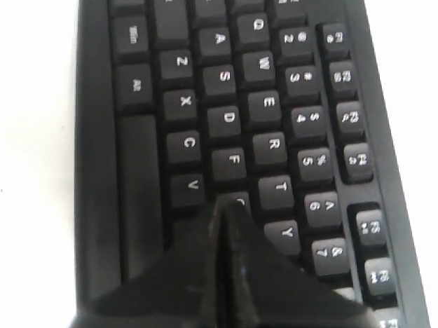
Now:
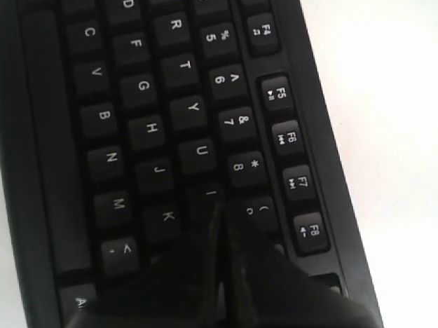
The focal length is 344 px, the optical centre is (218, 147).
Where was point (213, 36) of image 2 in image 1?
[309, 160]
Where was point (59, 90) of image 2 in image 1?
[153, 199]
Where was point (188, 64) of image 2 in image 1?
[283, 186]
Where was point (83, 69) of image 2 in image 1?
[179, 180]
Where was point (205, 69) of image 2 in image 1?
[299, 192]
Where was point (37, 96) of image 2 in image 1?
[129, 203]
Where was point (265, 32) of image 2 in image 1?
[360, 162]
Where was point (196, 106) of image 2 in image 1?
[291, 230]
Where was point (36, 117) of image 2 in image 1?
[127, 225]
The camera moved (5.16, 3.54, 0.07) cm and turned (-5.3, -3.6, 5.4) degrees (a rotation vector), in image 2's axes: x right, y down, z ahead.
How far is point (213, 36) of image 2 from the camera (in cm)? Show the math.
Match in image 1: (309, 160)
Lens distortion: small
With the camera's turn undone = (309, 160) rotated by (5.3, 3.6, -5.4) degrees = (332, 118)
Disparity in x = 332 − 213 = 119 px
Pixels from centre = 332 − 218 = 114 px
Depth = (focal length × move right − pixels from centre × move ahead) / disparity = (344 × 5.16 − 114 × 0.07) / 119 = (1775.04 − 7.98) / 119 = 1767.06 / 119 = 14.8 cm
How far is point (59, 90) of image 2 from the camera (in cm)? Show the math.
Match in image 1: (153, 199)
Lens distortion: small
With the camera's turn undone = (153, 199) rotated by (5.3, 3.6, -5.4) degrees = (179, 171)
Disparity in x = 179 − 59 = 120 px
Pixels from centre = 179 − 218 = -39 px
Depth = (focal length × move right − pixels from centre × move ahead) / disparity = (344 × 5.16 − (-39) × 0.07) / 120 = (1775.04 − (-2.73)) / 120 = 1777.77 / 120 = 14.8 cm
